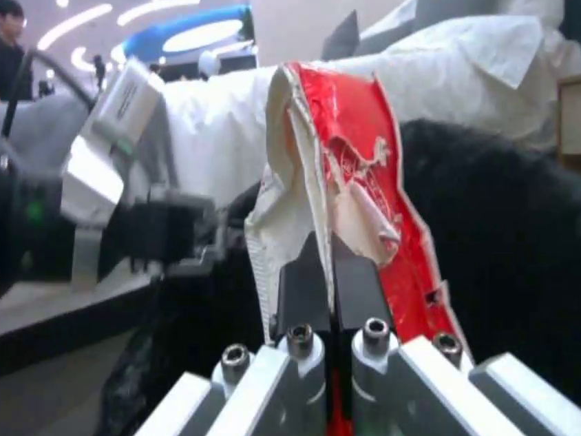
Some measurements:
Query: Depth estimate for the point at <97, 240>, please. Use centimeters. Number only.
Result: 18.9
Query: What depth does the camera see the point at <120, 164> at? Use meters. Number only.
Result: 0.211
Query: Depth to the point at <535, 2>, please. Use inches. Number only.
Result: 43.1
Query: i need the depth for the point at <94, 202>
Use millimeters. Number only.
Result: 187
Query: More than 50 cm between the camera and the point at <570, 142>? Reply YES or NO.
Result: YES
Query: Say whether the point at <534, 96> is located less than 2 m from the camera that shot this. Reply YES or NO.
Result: YES
